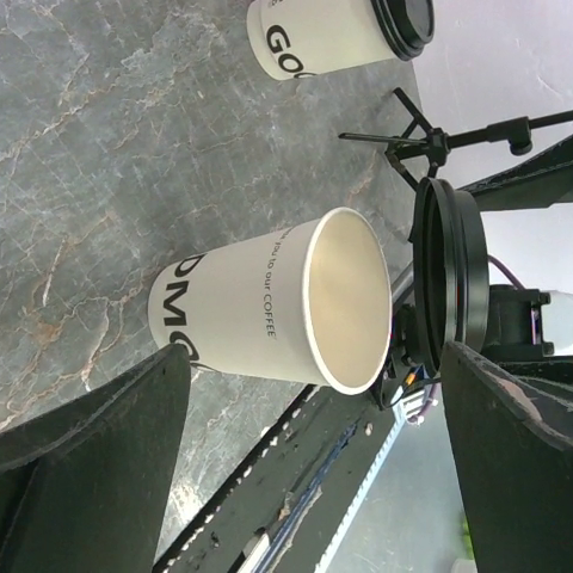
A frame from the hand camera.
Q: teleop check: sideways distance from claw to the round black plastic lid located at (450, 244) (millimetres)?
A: 51mm to the right.
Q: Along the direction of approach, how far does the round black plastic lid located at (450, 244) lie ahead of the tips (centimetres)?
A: 5.3cm.
